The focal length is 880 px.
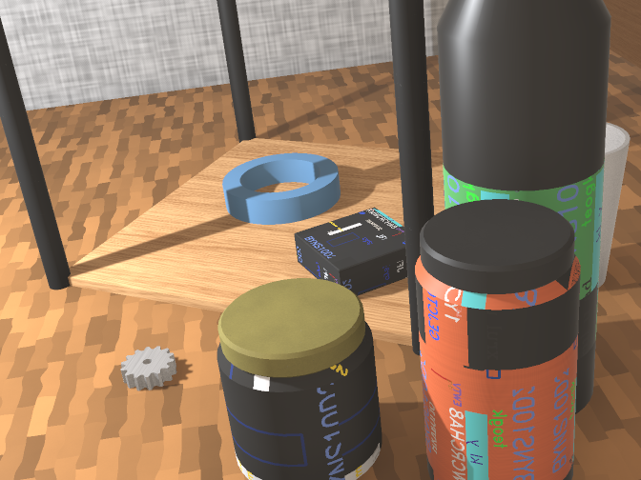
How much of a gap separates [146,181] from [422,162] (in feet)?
1.53

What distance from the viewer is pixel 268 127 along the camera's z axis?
1035mm

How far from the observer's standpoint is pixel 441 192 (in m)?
0.80

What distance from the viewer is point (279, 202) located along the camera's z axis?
772mm

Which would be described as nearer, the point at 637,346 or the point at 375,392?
the point at 375,392

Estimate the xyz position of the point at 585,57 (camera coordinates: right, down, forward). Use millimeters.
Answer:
(129, -89, 424)

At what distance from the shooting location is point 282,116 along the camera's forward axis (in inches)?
41.83

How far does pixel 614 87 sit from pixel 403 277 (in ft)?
1.66

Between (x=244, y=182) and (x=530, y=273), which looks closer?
(x=530, y=273)

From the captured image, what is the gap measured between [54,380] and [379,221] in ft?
0.90

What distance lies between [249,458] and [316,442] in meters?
0.04

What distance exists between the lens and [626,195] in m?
0.78

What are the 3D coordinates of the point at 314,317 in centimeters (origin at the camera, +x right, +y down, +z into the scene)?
(-0.3, 4.2, 47.2)

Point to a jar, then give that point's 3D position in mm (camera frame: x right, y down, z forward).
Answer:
(299, 382), at (-11, 73, 451)

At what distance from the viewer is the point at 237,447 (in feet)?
1.62

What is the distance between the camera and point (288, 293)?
0.50 m

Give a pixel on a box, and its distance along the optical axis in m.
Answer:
(355,250), 0.665 m

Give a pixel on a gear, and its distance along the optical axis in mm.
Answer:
(148, 368), 599 mm

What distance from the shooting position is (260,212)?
2.557ft

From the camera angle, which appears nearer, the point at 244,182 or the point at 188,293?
the point at 188,293
